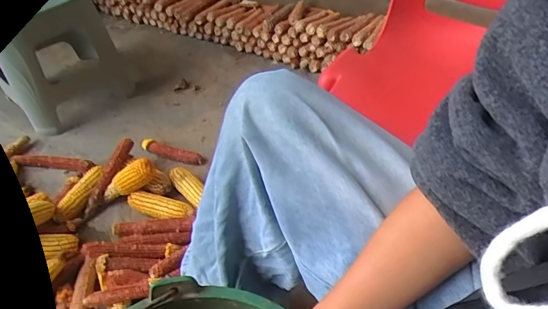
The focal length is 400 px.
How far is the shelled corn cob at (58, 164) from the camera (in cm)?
96.9
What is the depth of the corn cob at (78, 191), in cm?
86.8
